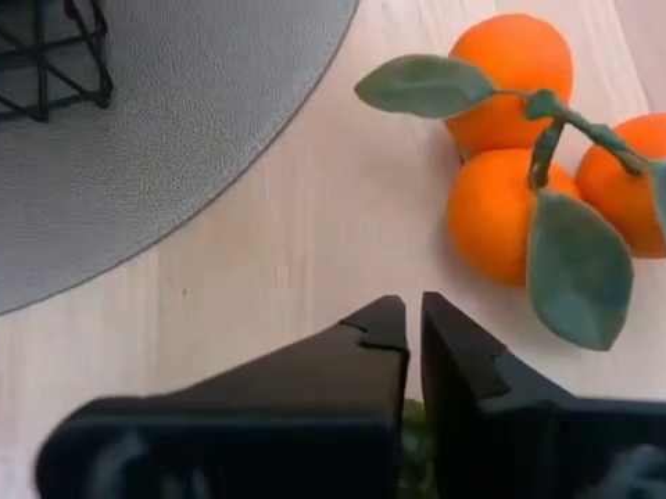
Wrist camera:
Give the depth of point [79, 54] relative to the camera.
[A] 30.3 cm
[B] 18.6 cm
[B]
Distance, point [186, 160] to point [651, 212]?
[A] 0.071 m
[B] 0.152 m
[B]
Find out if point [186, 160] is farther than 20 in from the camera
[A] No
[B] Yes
[A]
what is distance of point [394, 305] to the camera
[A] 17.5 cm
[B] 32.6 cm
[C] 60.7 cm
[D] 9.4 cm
[D]
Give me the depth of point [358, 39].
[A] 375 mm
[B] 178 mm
[B]
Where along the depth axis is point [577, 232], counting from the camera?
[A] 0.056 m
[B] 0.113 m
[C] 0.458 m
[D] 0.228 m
[B]
